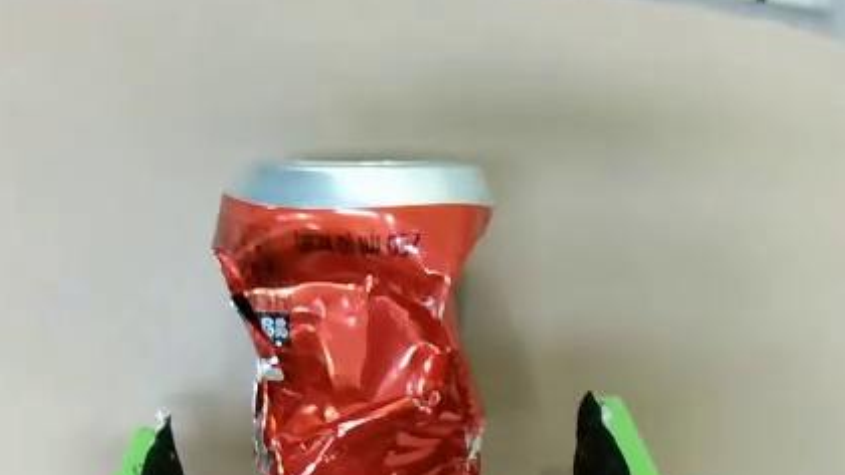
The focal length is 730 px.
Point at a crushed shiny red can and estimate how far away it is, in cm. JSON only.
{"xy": [341, 254], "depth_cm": 11.7}
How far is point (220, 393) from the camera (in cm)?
16.8
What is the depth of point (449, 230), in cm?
11.6
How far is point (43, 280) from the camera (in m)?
0.170
